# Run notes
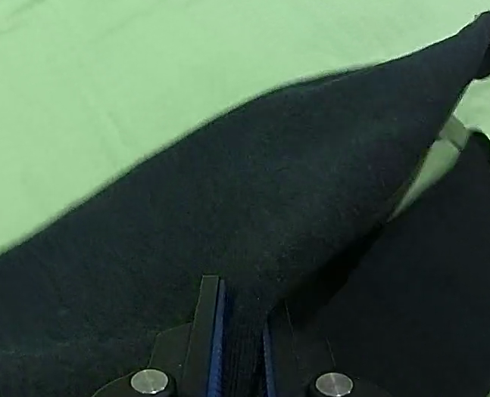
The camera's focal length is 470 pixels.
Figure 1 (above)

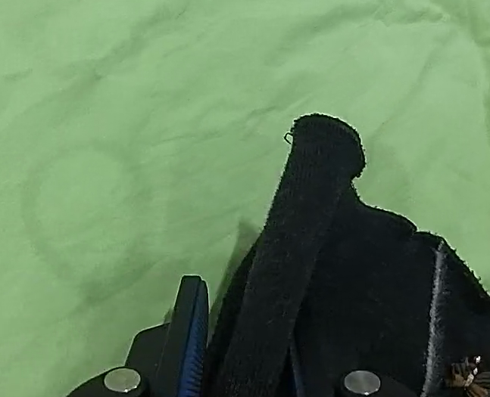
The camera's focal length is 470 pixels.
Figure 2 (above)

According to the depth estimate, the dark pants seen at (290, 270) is 0.11m from the camera.
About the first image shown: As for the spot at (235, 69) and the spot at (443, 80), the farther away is the spot at (235, 69).
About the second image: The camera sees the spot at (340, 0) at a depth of 0.26m.
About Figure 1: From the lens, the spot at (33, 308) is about 0.16m away.
